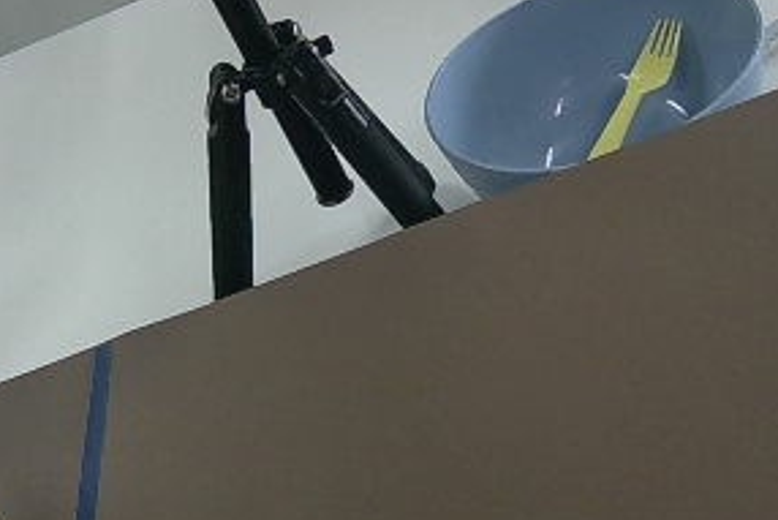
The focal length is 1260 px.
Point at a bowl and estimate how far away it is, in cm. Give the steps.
Position in the image: (518, 107)
Endpoints: (427, 126), (757, 7)
Span in the image = sqrt((757 - 427)^2 + (126 - 7)^2) = 351 px
True span: about 19.6 cm
Depth = focal length * true span / span in the image = 1260 * 19.6 / 351 = 70.4 cm
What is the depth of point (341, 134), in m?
0.667
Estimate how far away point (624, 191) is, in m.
0.610
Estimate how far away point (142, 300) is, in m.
0.868
